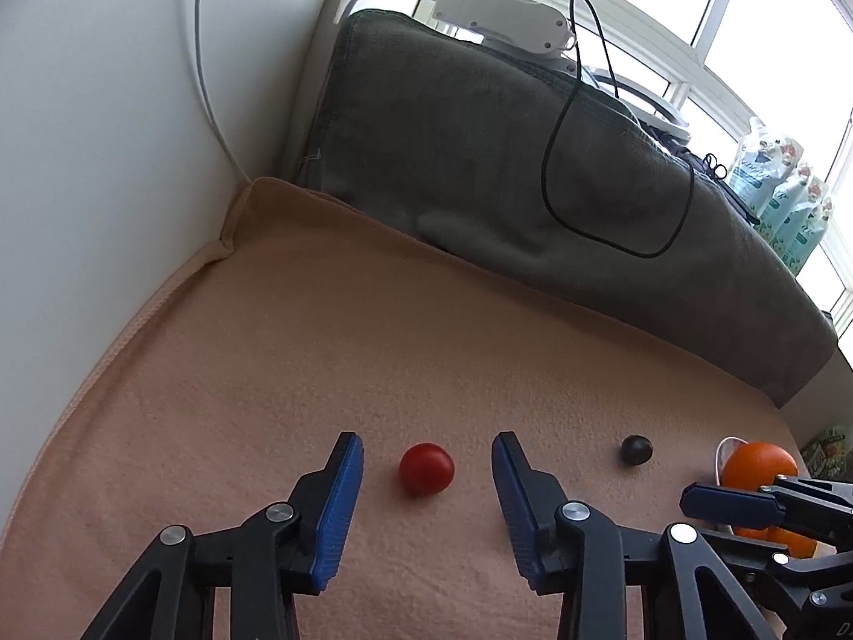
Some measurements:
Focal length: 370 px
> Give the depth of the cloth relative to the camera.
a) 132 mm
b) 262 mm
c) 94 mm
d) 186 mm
d)
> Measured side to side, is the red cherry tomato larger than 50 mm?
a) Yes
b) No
b)
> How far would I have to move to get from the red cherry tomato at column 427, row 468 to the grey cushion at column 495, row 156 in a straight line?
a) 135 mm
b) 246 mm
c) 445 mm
b)
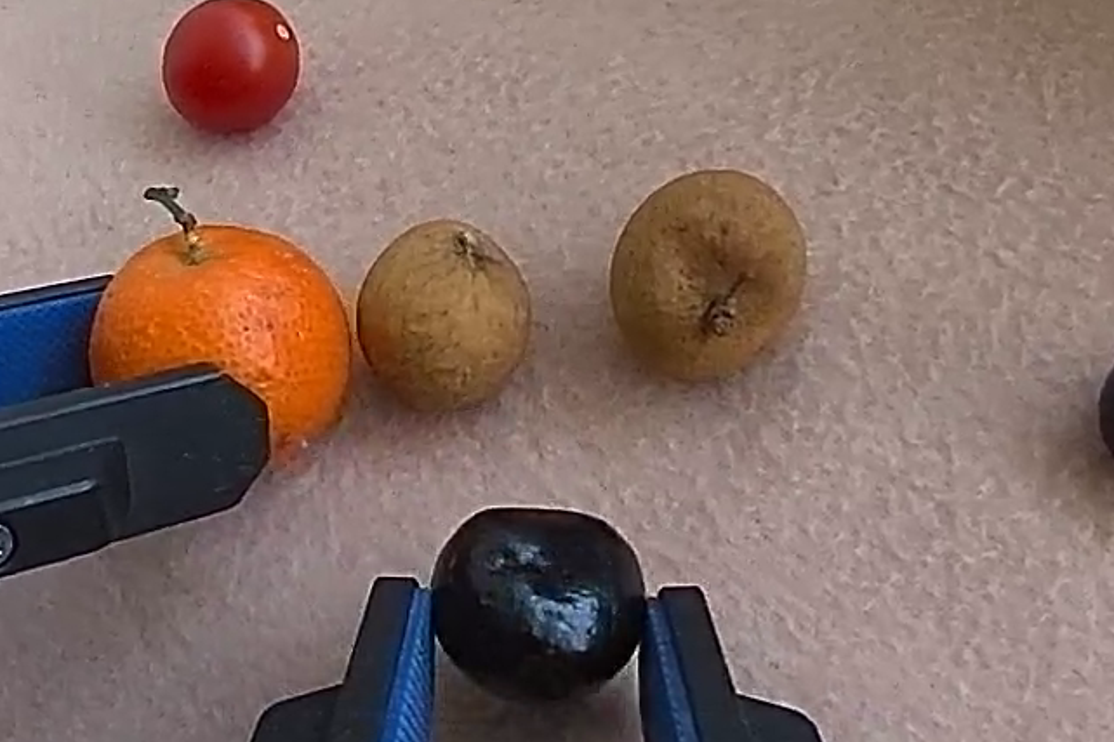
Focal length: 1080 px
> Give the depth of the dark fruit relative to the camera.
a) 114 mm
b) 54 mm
a)
